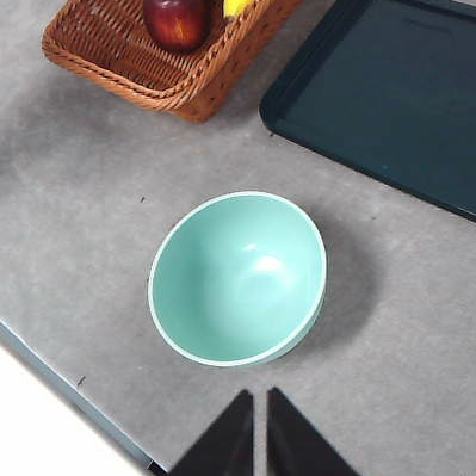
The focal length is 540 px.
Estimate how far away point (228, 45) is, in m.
0.409
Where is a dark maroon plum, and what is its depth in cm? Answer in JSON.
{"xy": [175, 18], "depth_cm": 46.7}
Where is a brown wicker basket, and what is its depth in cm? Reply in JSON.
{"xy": [123, 59], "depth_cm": 52.5}
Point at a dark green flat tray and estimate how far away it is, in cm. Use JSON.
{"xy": [451, 113], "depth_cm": 39.6}
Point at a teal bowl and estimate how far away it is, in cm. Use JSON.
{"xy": [238, 276], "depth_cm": 40.2}
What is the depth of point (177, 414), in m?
0.377
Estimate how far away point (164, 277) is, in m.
0.371
